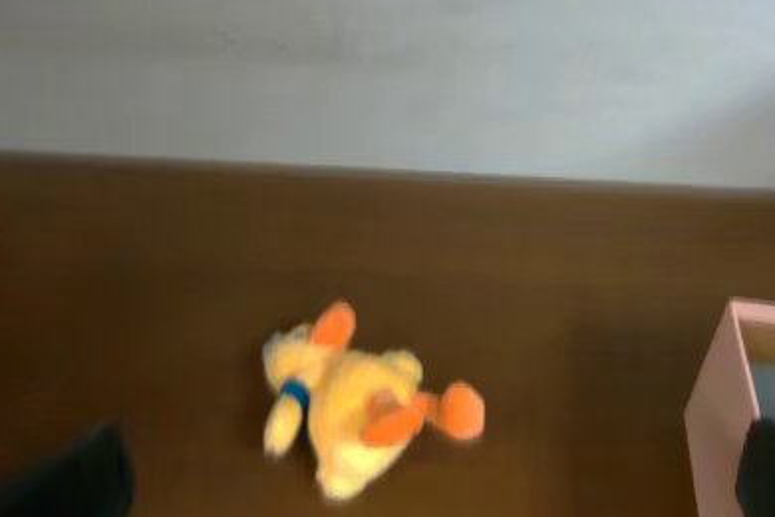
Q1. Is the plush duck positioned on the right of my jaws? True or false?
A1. false

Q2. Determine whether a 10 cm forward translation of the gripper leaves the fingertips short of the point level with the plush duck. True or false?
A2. true

